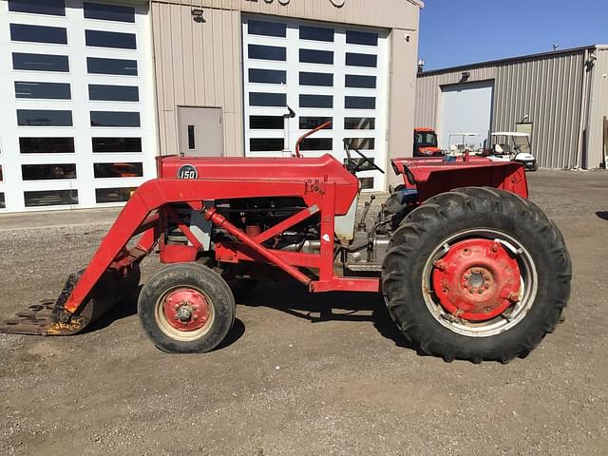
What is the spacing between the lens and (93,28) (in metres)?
9.38

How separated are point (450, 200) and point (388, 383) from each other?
4.00 ft

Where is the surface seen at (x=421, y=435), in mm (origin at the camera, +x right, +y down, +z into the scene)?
(607, 1074, 2596)

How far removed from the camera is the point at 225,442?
101 inches

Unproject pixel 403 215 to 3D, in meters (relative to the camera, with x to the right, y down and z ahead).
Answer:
(0.84, -0.11, 4.25)

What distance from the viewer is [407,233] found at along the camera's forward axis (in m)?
3.22

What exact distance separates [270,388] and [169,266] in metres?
1.14

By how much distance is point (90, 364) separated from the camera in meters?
3.46

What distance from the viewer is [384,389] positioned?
9.96 ft

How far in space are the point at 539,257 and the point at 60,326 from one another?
3462 millimetres

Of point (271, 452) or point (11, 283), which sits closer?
point (271, 452)

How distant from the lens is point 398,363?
3.38 metres

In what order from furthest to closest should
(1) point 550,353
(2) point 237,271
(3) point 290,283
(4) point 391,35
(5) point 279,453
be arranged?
(4) point 391,35 → (3) point 290,283 → (2) point 237,271 → (1) point 550,353 → (5) point 279,453

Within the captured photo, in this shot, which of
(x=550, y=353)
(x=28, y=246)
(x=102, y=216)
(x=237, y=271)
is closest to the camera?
(x=550, y=353)

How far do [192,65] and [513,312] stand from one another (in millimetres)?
8343

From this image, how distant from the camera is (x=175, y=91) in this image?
9.80m

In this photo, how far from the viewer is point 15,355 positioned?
3594 mm

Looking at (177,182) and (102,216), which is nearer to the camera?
(177,182)

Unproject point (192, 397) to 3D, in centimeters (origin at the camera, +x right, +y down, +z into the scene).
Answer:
(-67, 101, 299)

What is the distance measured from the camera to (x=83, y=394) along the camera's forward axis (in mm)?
3055

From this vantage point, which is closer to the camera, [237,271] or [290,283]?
[237,271]

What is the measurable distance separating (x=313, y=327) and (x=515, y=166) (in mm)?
1997

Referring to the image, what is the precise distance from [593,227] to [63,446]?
27.9 feet
